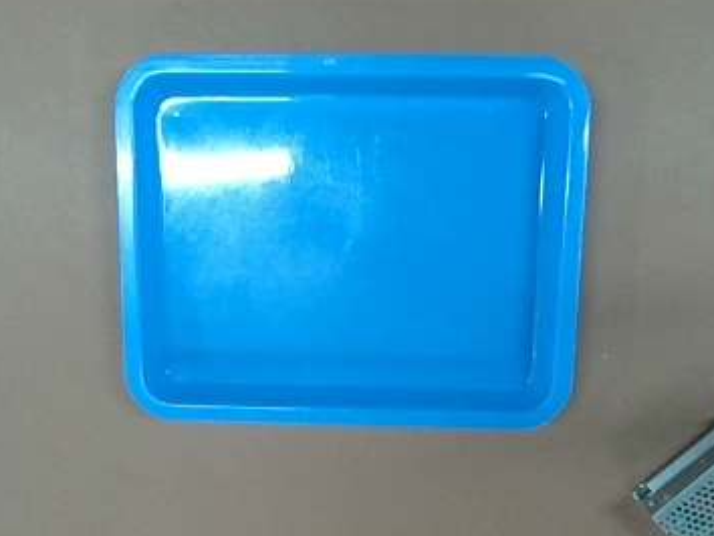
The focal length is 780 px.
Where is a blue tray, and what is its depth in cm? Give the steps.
Pixel: (349, 228)
Edges: (119, 235), (579, 244)
Apparent size = √((579 − 119)² + (244 − 235)²) = 460 px
Real size ≈ 33.6 cm
Depth = focal length × real size ÷ apparent size = 780 × 33.6 ÷ 460 = 57.0 cm
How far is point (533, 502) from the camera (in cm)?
62.6
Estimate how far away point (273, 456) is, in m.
0.627
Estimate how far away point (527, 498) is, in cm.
62.6
